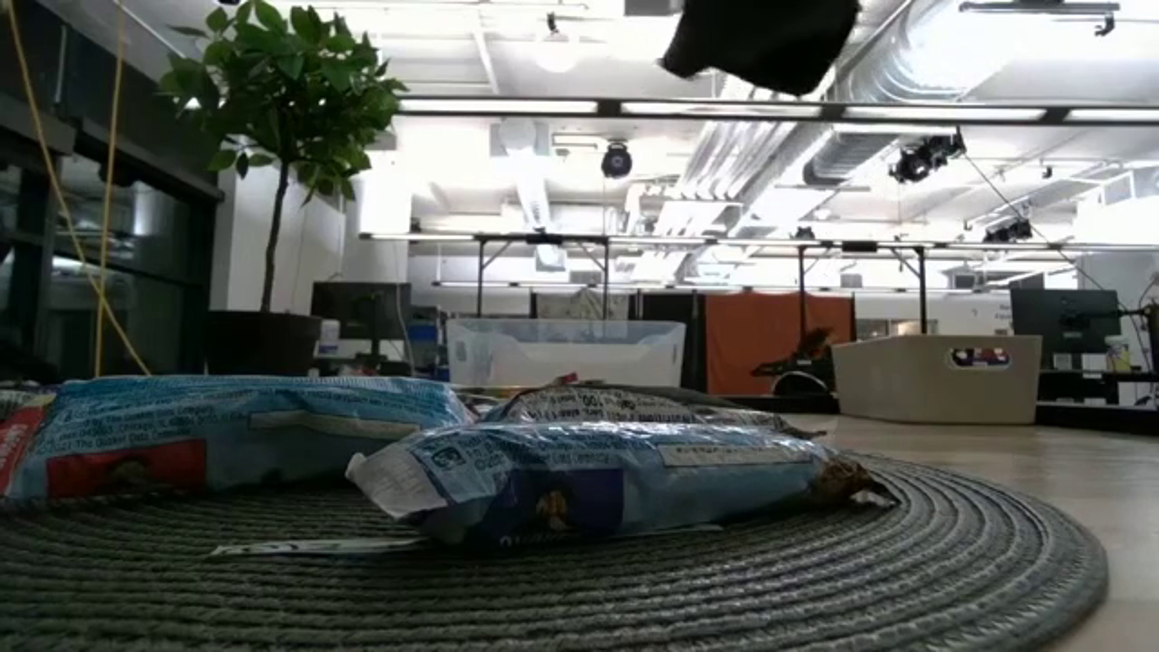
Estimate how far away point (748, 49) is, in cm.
17.2
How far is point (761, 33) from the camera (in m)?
0.168
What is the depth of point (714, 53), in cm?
16.2
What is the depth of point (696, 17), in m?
0.166
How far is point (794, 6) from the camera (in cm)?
17.1
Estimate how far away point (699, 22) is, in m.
0.165
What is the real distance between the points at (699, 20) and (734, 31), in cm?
1.0
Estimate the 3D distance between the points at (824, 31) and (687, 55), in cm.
7.4
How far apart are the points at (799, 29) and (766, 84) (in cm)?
7.0
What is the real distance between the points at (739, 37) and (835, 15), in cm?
5.1
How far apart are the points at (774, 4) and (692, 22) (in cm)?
2.6
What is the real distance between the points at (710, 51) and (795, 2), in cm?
3.4
